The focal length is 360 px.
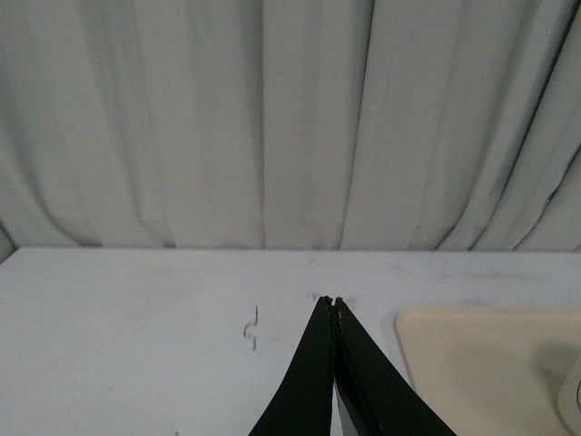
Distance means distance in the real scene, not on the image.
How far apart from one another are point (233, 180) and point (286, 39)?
0.193 metres

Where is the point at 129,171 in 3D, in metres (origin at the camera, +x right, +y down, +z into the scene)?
(-0.222, -0.072, 0.498)

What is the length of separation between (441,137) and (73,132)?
0.475m

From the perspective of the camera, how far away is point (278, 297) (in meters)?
0.499

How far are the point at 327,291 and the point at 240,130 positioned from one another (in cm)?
24.8

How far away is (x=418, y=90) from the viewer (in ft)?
1.402

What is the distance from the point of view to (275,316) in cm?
46.6

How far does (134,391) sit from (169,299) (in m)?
0.141

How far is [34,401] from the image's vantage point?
0.357 metres

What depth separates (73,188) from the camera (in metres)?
0.521

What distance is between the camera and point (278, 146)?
468 millimetres

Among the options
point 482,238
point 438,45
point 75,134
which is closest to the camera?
point 438,45

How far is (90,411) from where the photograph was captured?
34.9 centimetres

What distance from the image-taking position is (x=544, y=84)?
17.20 inches

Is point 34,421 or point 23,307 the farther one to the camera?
point 23,307

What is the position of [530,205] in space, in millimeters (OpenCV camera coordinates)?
(355, -26, 530)

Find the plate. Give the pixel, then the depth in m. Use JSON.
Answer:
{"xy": [472, 354], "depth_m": 0.416}

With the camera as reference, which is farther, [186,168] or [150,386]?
[186,168]
